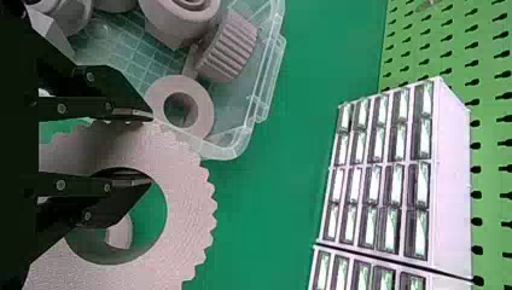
Q1. Distance of the toothed gear near (228, 45) from the lens?
(A) 36 centimetres
(B) 173 centimetres
(C) 79 centimetres
A1. (A)

Q2. I'm wondering whether the toothed gear near (228, 45) is less wide than 14 centimetres.
(A) Yes
(B) No
A2. (A)

